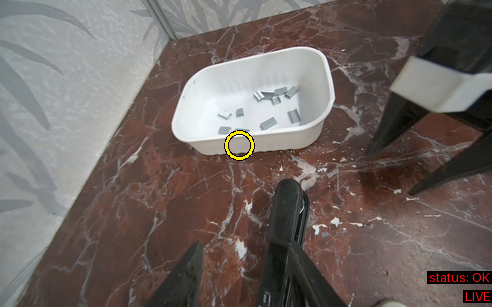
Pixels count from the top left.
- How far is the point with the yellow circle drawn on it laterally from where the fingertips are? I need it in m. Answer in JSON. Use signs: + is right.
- {"right_m": -0.005}
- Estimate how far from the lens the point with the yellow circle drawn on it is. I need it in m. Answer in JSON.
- {"estimate_m": 0.260}
